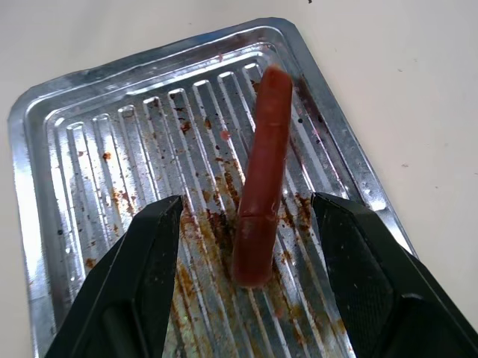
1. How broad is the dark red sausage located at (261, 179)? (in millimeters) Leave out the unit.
14
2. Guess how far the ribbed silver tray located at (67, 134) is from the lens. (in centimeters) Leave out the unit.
14.5
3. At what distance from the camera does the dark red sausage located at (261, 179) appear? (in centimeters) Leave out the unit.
11.5
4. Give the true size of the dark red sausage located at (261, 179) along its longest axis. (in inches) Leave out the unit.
3.8
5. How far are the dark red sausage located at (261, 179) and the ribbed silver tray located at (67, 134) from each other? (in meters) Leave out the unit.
0.100
